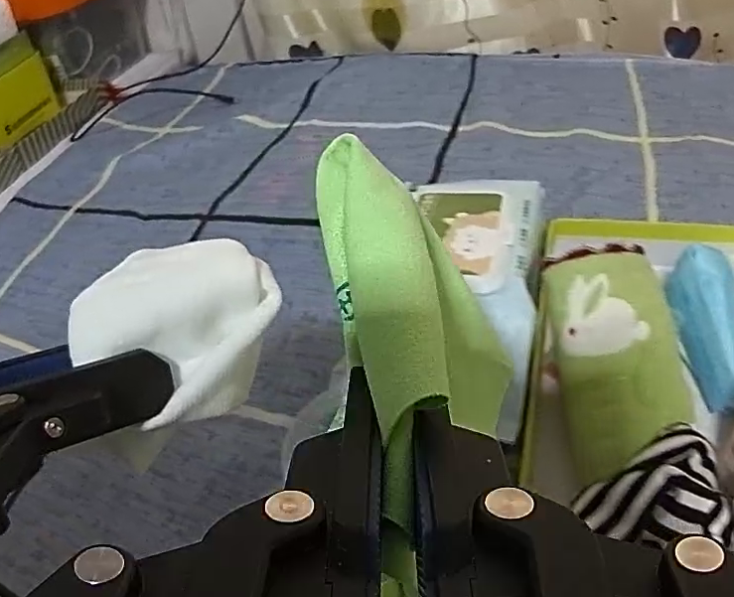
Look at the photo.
Prompt: Verify: the point at (202, 310) has smaller depth from the camera than the point at (202, 209). Write 1 for yes and 0 for no.
Response: 1

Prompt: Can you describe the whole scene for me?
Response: A black gripper holds up a light green cloth over a blue-grey fabric surface with dark and pale lines, and another black gripper part at the left is by a white cloth. On the right, a tray with a yellow-green rim holds a green towel with a white rabbit, a black and white striped cloth and a light blue item. A pale blue pack with an animal picture sits behind the green cloth, and a curtain with heart shapes hangs at the back.

Prompt: What distance is the green rabbit towel located at (608, 346) from the camera at? (in meters) Roughly is fine. Tell me briefly.
Response: It's about 0.23 m away.

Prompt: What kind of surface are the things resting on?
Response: A blue-grey fabric with crossing lines

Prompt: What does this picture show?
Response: It shows a black gripper holding a green cloth above a patterned fabric surface, with a white cloth on one side and a tray of rolled and folded fabric items on the other.

Prompt: Which one's nearer, the folded green cloth located at (399, 286) or the blue roll located at (712, 316)? Tell me briefly.
Response: The folded green cloth is closer to the camera.

Prompt: Estimate depth: the point at (620, 554). (in meters) Roughly is fine. Tell me briefly.
Response: Depth: 0.07 m.

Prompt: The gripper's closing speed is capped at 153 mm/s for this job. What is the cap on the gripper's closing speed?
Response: The closing speed is capped at 153 mm/s.

